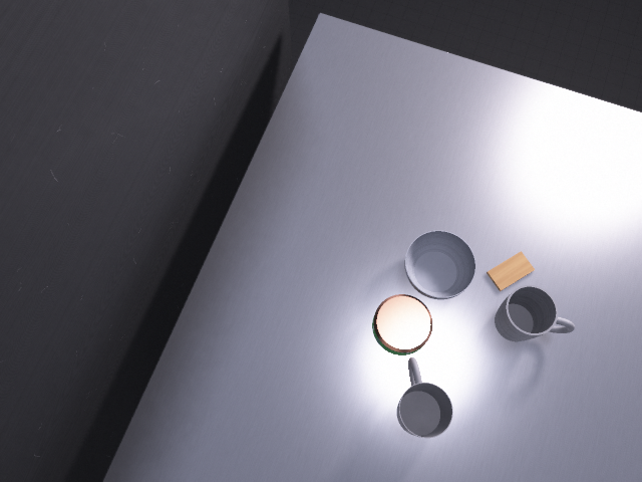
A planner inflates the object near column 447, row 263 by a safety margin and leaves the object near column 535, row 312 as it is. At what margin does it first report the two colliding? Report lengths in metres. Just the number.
0.051
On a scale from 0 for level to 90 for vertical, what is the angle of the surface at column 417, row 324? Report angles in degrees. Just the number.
0
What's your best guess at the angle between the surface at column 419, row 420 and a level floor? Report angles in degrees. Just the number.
0
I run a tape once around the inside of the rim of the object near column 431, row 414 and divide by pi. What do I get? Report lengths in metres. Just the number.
0.069
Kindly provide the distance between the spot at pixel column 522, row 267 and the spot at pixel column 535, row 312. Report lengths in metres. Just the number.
0.074
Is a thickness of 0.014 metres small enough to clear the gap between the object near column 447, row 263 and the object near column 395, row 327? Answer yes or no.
No.
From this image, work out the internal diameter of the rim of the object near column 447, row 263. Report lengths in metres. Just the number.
0.101
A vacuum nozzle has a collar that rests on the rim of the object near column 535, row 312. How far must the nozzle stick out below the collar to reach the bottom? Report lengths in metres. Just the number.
0.078
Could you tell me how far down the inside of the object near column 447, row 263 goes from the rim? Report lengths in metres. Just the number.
0.042
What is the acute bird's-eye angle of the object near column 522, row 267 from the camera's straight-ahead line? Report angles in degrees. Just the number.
59
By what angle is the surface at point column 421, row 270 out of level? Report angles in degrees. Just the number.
0
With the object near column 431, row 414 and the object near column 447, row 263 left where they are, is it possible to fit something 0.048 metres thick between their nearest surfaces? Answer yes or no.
Yes.
